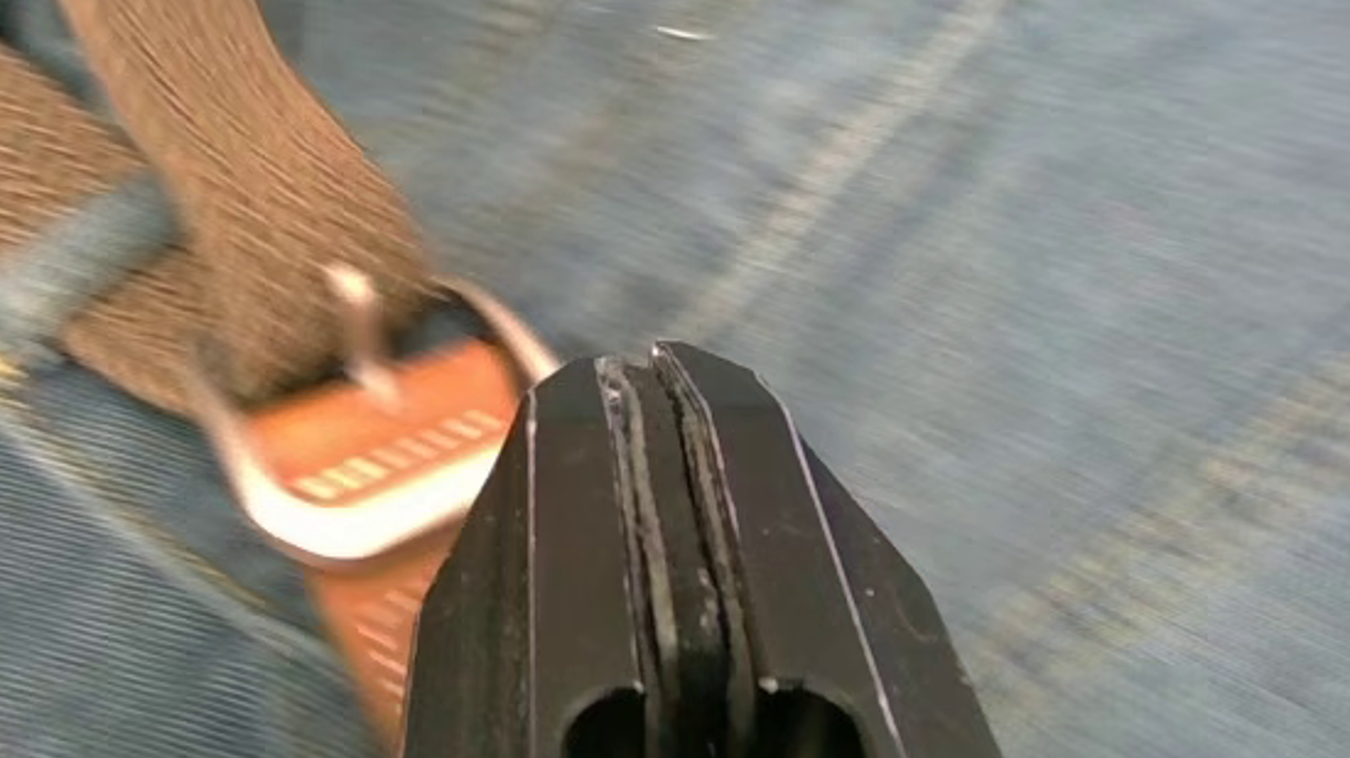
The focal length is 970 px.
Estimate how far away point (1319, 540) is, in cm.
11.5
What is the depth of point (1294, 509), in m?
0.12
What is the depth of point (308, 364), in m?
0.10
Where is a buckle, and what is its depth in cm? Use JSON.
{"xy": [364, 464], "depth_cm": 9.0}
